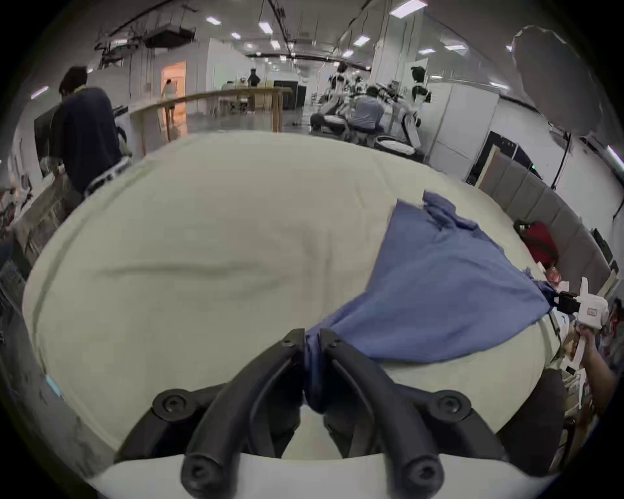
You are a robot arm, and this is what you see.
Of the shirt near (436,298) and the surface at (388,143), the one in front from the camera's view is the shirt near (436,298).
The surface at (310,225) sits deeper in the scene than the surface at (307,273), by 69 mm.
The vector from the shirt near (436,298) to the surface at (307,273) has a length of 163 mm.
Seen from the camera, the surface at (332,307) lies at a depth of 198 mm.
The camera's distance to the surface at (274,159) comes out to 505 mm.
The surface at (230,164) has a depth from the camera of 447 mm.
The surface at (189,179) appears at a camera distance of 368 mm.
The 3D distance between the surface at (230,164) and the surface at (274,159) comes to 132 mm.
